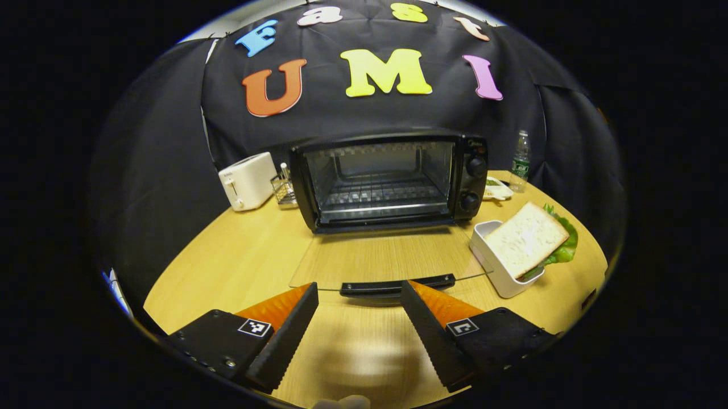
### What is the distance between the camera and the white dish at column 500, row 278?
Approx. 7.0 inches.

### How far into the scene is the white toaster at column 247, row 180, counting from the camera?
Approx. 17.8 inches.

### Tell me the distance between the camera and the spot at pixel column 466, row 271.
Approx. 9.3 inches.

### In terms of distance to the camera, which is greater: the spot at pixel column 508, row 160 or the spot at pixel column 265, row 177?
The spot at pixel column 508, row 160.

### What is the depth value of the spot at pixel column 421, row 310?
Approx. 3.7 inches.

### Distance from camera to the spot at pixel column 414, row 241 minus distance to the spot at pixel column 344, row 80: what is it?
Approx. -7.8 inches.

